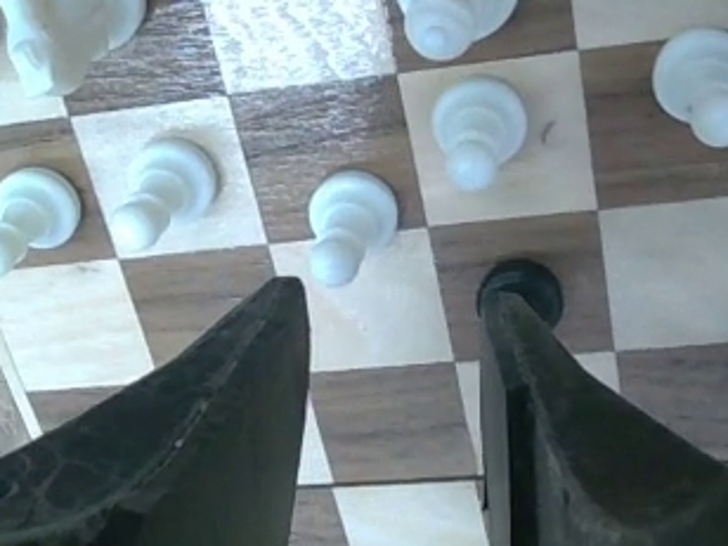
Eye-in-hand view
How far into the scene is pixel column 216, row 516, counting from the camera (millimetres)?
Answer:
Its depth is about 91 millimetres.
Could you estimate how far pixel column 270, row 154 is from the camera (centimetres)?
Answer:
Pixel column 270, row 154 sits about 18.2 centimetres away.
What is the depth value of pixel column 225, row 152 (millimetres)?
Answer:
I'd say 184 millimetres.
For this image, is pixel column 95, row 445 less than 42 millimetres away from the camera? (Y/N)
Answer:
N.
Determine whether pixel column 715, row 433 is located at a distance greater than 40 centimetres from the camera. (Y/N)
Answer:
N.
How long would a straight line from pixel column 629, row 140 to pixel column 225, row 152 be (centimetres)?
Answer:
~7.1 centimetres
